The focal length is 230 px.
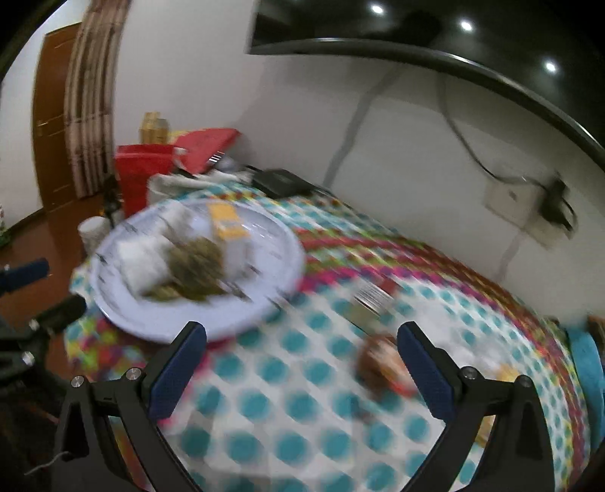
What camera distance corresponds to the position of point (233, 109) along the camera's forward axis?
0.55 m

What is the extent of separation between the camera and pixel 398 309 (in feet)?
0.82

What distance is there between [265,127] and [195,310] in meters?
0.49

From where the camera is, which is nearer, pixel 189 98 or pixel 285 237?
pixel 285 237

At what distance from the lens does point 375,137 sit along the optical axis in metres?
0.38

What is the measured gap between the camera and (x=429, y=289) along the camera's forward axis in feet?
0.95

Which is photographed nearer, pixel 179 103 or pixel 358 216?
pixel 358 216

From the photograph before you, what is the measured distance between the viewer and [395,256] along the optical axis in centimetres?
34.5

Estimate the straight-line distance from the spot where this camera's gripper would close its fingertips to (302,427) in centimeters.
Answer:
8.7

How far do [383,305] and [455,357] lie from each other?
89mm

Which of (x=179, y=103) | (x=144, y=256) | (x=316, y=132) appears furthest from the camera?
(x=179, y=103)

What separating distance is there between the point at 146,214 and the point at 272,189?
23.9 centimetres

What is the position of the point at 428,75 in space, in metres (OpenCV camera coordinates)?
(0.219, -0.313, 0.264)

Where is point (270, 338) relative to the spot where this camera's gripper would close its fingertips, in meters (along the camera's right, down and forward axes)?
(-0.029, 0.036, 0.069)

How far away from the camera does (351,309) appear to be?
223 millimetres

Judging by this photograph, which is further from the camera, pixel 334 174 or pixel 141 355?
pixel 334 174

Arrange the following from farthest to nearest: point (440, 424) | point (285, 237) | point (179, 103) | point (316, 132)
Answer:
1. point (179, 103)
2. point (316, 132)
3. point (285, 237)
4. point (440, 424)

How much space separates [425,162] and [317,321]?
1.078 feet

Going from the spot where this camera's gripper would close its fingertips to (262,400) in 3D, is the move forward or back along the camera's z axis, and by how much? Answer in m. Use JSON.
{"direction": "forward", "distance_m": 0.021}

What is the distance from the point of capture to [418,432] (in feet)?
0.43

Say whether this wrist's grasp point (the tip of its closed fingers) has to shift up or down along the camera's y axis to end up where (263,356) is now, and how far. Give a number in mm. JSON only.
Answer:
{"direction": "down", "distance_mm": 47}

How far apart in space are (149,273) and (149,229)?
0.13 m

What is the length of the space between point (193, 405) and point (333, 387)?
11.2 centimetres

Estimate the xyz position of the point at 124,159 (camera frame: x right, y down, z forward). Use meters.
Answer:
(-0.377, -0.208, 0.357)

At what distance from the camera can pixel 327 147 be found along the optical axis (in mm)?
448

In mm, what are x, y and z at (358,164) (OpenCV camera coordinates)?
(111, -184, 425)

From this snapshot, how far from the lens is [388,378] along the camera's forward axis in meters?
0.14
